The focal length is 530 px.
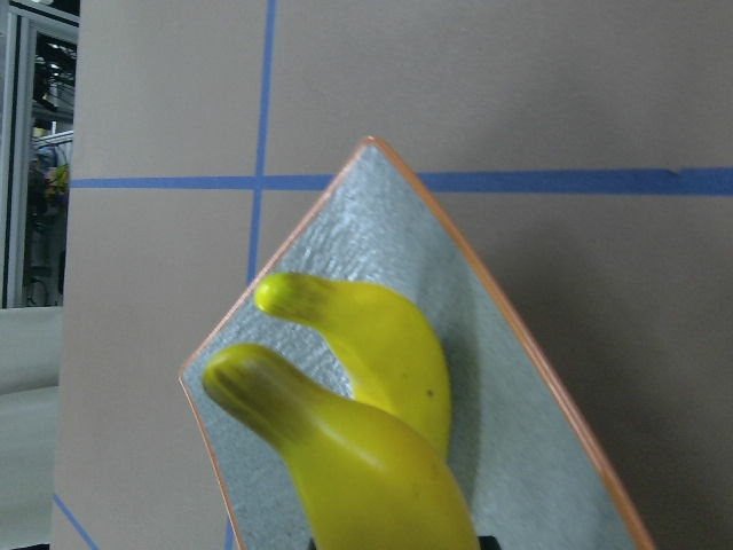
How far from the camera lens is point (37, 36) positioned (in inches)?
47.49

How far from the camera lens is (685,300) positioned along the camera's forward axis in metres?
0.199

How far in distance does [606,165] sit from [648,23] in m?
0.057

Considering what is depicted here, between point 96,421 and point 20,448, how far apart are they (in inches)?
27.90

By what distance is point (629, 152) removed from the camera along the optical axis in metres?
0.214

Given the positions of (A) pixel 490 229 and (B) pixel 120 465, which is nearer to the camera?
(A) pixel 490 229

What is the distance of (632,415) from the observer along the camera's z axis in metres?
0.210

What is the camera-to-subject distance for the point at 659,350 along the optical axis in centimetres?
20.5

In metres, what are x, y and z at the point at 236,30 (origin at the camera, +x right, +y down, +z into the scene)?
(-0.101, -0.191, 0.411)

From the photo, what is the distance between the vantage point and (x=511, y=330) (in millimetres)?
183

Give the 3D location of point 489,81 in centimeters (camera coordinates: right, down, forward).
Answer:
(6.0, -9.5, 25.8)

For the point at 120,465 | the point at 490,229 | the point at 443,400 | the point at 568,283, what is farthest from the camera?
the point at 120,465

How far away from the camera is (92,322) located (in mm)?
602

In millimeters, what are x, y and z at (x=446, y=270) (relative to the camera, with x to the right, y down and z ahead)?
(31, -2, 205)

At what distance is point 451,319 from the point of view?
0.207 m

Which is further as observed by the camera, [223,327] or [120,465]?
[120,465]

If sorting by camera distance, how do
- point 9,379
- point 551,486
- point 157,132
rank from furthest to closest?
point 9,379
point 157,132
point 551,486

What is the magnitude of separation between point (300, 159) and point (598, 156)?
0.197m

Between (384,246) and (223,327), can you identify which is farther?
(223,327)

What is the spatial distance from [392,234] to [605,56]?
0.115 metres

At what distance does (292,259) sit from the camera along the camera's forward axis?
27.0 cm

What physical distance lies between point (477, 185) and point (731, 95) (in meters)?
0.107

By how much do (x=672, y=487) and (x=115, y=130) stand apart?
57.8cm
